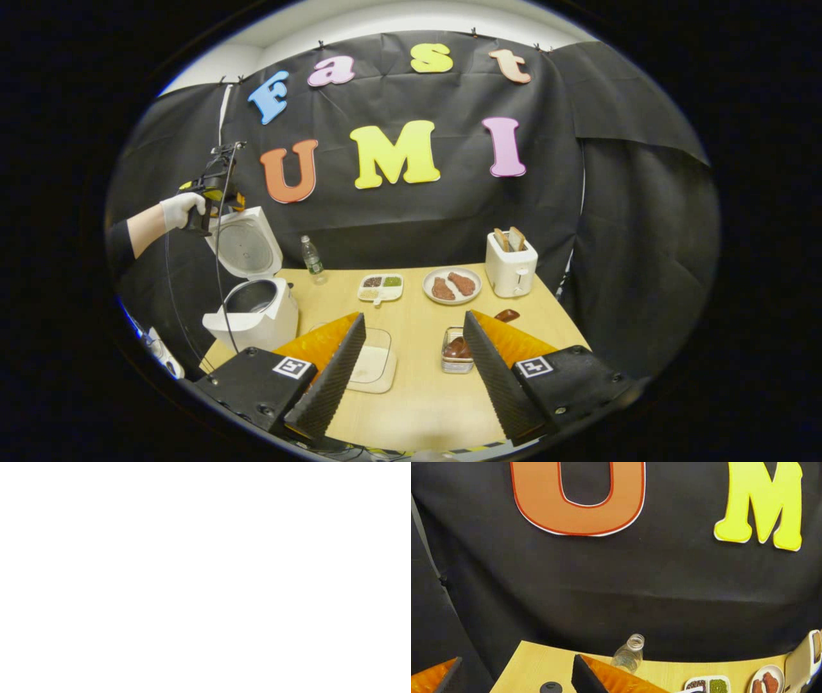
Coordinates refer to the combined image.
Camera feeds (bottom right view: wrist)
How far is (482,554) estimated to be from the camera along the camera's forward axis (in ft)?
1.41

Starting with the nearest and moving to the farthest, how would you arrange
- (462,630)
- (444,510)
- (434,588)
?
1. (444,510)
2. (434,588)
3. (462,630)

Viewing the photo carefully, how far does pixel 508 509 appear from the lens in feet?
1.30

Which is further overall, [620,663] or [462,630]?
[462,630]

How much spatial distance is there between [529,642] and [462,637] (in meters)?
0.28

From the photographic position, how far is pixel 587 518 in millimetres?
414

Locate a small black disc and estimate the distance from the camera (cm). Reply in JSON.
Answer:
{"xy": [551, 689], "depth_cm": 43.6}

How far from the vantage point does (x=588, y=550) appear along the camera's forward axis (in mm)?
442

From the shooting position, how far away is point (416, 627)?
1.371ft

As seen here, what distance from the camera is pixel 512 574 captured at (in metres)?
0.46

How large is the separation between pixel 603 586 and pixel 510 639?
346 mm

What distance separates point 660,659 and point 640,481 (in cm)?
53.5

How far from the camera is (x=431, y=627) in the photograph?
46.8 centimetres

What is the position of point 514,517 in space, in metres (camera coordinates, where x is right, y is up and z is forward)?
(-0.199, 0.141, 0.404)

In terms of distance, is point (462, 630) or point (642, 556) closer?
point (642, 556)

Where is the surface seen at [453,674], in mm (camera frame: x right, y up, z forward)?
(-91, -71, 97)

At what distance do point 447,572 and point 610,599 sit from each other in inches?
17.42

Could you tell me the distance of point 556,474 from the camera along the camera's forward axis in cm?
37.6
